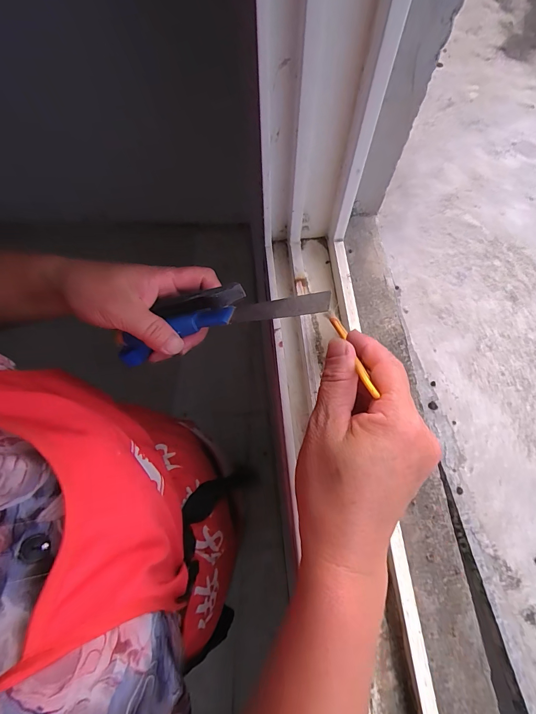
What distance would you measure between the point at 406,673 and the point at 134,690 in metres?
0.19

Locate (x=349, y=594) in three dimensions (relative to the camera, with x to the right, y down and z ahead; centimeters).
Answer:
(3.9, 11.2, 16.5)

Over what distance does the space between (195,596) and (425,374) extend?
84.53 inches

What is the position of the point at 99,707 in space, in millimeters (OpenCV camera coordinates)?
(-75, 156, 155)

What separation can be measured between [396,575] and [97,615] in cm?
19.7

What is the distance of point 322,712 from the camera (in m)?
0.15

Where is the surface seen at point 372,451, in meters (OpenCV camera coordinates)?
(0.051, 0.046, 0.169)

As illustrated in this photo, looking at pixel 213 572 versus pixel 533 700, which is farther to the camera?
pixel 533 700

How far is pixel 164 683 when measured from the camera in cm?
19.1

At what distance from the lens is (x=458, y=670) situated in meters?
0.26

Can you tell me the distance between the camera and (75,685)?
0.503 feet

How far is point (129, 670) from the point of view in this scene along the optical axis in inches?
6.75

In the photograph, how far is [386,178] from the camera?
0.35 meters

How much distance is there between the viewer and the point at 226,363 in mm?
1178

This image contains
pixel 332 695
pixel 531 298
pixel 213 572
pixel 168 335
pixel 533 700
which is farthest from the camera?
pixel 531 298

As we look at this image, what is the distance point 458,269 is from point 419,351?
64.9 centimetres

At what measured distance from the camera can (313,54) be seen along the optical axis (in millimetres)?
205

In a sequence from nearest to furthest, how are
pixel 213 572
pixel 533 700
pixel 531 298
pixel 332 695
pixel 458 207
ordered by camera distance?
1. pixel 332 695
2. pixel 213 572
3. pixel 533 700
4. pixel 531 298
5. pixel 458 207

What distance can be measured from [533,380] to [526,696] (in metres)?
1.56

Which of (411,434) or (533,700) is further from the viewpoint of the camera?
(533,700)

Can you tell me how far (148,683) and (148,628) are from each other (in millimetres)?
23

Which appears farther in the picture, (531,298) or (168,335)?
(531,298)

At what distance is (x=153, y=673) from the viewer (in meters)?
0.18
